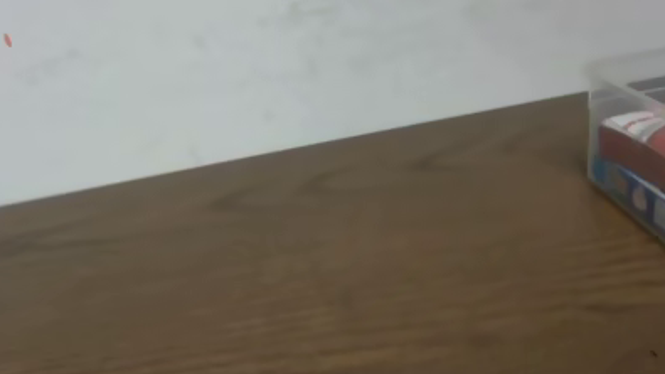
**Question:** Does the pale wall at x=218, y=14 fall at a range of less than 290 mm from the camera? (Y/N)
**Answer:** N.

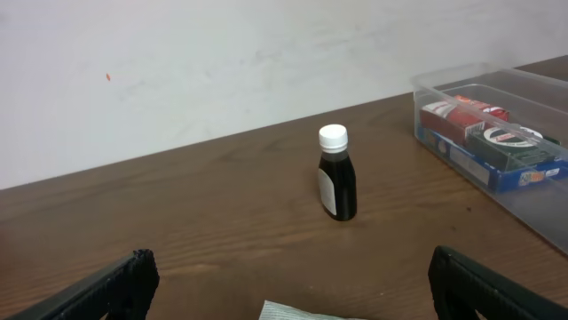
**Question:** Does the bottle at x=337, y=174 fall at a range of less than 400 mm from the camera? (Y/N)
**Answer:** Y.

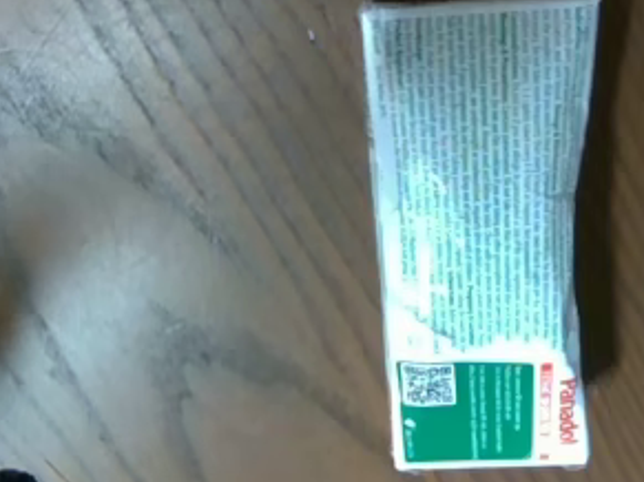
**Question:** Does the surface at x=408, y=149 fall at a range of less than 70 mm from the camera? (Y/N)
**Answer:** N.

